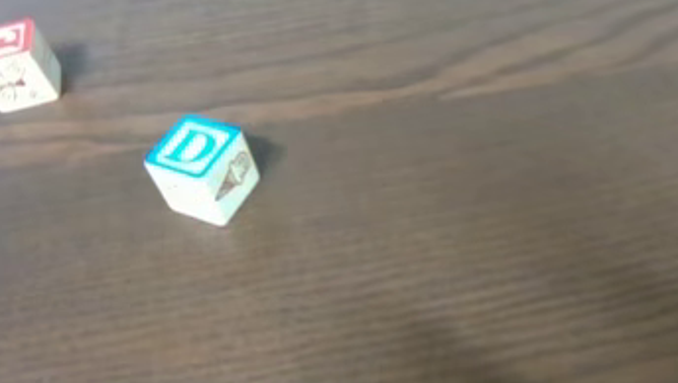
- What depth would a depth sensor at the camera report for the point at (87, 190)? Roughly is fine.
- approximately 12 inches
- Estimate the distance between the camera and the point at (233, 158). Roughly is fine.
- approximately 11 inches
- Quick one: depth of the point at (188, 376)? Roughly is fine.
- approximately 9 inches
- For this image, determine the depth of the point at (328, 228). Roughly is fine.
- approximately 11 inches
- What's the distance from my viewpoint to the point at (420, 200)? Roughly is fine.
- approximately 11 inches
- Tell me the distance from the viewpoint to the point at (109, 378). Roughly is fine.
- approximately 10 inches
